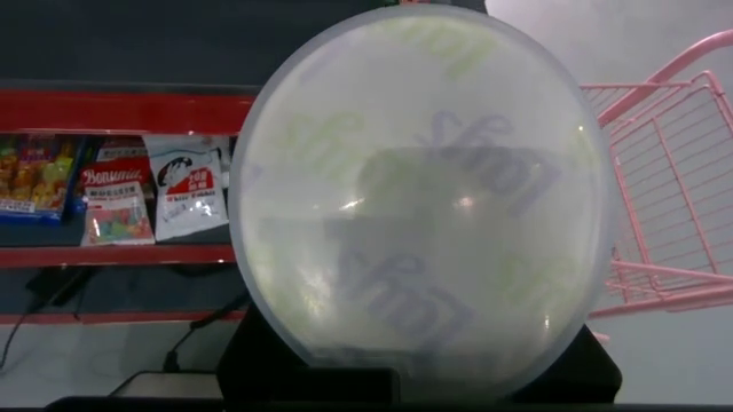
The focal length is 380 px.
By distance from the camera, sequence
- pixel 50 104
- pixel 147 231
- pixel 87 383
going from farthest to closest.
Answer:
pixel 87 383 > pixel 147 231 > pixel 50 104

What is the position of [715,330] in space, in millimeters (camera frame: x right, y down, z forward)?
(1206, 417, 1287)

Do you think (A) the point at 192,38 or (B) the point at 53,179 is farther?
(B) the point at 53,179

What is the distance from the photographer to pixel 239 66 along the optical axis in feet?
1.176

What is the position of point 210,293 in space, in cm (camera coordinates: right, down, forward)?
(-45.0, 24.7, 108.5)

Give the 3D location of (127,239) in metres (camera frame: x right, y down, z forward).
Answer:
(-0.447, 0.058, 0.701)

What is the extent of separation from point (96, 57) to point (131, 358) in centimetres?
101.7

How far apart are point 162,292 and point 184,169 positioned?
528mm

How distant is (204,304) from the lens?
1076 millimetres

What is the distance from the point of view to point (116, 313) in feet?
3.439

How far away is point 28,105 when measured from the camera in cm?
33.2

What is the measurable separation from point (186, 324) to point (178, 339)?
4.6 cm

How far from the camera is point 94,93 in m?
0.333

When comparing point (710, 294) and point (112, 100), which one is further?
point (710, 294)

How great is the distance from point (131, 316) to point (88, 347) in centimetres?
16.5

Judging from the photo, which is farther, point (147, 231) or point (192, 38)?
point (147, 231)

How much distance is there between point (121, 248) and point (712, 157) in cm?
208.1

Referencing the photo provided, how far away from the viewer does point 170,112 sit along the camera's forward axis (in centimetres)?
34.7

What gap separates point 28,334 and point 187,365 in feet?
1.531

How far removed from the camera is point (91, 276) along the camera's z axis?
3.492 feet

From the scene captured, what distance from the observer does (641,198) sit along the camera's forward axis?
4.729ft

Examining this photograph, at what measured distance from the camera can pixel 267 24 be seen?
0.391 metres

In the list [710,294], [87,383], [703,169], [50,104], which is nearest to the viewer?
[50,104]
